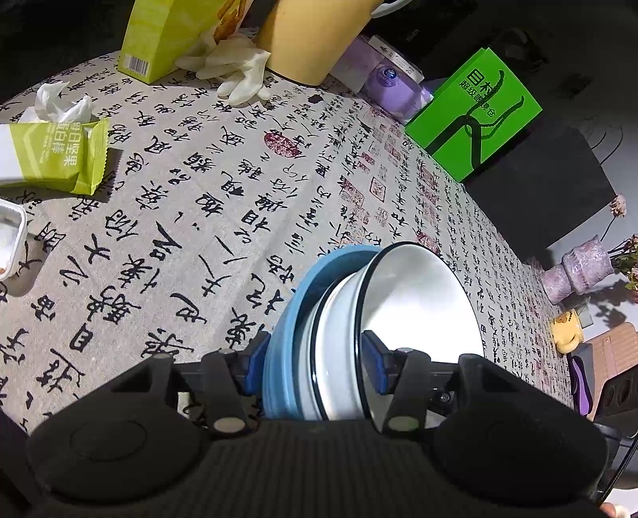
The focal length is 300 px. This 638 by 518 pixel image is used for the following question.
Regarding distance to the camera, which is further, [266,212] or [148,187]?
[266,212]

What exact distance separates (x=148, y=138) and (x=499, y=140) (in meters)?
0.646

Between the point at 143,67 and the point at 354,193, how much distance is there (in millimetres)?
276

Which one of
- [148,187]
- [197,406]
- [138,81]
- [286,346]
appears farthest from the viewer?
[138,81]

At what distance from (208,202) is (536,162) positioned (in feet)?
2.226

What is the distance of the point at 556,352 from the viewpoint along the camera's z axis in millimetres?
564

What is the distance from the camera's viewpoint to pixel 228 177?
0.237 meters

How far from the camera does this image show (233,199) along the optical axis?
0.229 m

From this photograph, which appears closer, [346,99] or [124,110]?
[124,110]

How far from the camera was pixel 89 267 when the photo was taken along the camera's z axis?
0.458ft

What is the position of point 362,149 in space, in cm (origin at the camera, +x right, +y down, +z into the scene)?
(6.5, -16.9, 40.7)

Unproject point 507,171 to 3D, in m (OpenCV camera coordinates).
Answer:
(0.435, -0.216, 0.556)

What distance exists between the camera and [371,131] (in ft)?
1.518

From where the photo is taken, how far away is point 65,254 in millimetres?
132

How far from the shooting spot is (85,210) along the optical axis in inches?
5.94

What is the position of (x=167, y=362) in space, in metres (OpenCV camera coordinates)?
(-0.049, 0.032, 0.084)

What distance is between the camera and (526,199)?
56.7 centimetres

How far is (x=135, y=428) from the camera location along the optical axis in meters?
0.049

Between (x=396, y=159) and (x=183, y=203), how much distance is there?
0.370 metres

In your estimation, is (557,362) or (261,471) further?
(557,362)

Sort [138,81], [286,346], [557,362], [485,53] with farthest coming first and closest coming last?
[557,362] → [485,53] → [138,81] → [286,346]

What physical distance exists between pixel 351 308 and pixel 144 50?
0.311 metres

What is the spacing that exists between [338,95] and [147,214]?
17.26 inches
